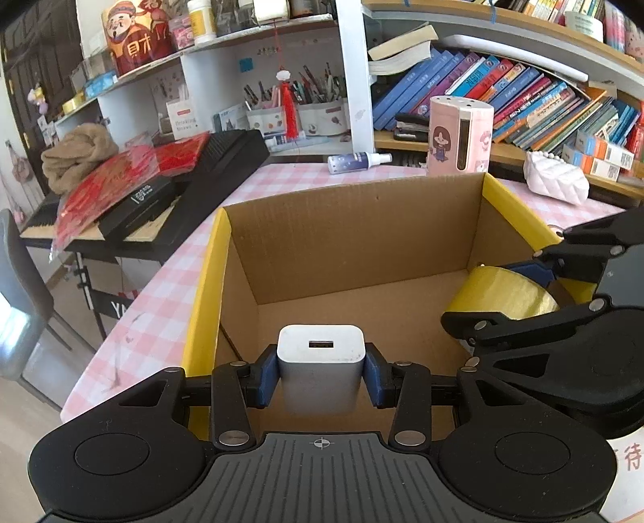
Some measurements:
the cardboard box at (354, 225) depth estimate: 10.0 inches
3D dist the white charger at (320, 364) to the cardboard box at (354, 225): 6.1 inches
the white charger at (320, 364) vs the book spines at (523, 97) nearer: The white charger
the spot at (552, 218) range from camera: 14.4 inches
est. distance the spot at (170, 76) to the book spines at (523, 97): 40.7 inches
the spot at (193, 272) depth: 14.1 inches
